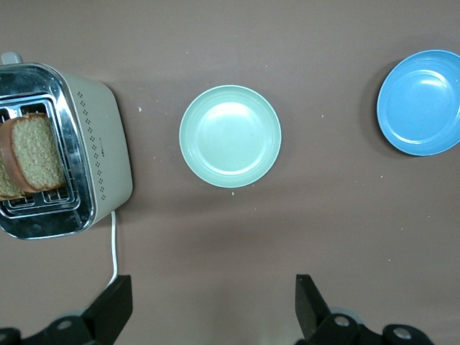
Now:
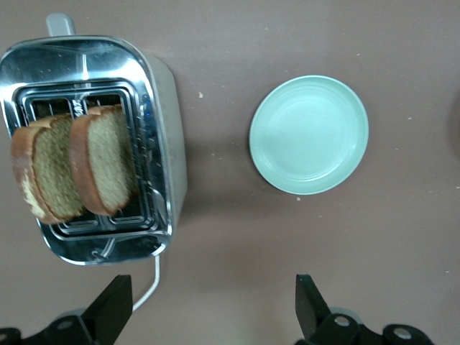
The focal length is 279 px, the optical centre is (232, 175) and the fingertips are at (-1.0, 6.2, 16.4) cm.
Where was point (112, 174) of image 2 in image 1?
[40, 162]
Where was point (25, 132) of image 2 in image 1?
out of view
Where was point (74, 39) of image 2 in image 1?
[11, 66]
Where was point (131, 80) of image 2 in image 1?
[52, 93]
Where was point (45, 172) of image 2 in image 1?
out of view
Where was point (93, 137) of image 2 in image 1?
[18, 132]
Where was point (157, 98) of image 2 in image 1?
[74, 106]
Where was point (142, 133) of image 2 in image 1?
[62, 130]
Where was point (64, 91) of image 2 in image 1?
[5, 103]
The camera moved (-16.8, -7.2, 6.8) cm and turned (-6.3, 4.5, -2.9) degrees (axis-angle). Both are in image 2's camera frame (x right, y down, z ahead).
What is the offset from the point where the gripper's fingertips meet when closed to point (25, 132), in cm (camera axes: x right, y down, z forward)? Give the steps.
Match in image 1: out of view, so can't triangulate
Depth by eye ≈ 24.8 cm
Right of the camera ≈ -18.6 cm
Down from the camera ≈ -3.9 cm
From the fingertips = (right, down, depth) − fingertips = (-18.6, -3.9, 24.8) − (-1.0, 6.2, 16.4) = (-17.6, -10.1, 8.4) cm
Would the fingertips close on that exact spot? no
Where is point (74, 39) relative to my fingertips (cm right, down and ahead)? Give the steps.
Match in image 1: (11, 66)
Lens distortion: small
Corrected for the turn = (11, 66) rotated by (6.3, -4.5, 2.9) degrees = (-34, 6)
Parallax in x = -34 − 74 = -108 px
Pixels from centre = -34 − 232 = -266 px
Depth = (focal length × move right − pixels from centre × move ahead) ÷ parallax = (279 × (-16.8) − (-266) × 6.8) ÷ (-108) = (-4687.2 − (-1808.8)) ÷ (-108) = -2878.4 ÷ (-108) = 26.7 cm
Right of the camera ≈ -15.3 cm
Down from the camera ≈ -13.2 cm
From the fingertips = (right, down, depth) − fingertips = (-15.3, -13.2, 26.7) − (-1.0, 6.2, 16.4) = (-14.3, -19.4, 10.3) cm
Would the fingertips close on that exact spot? no
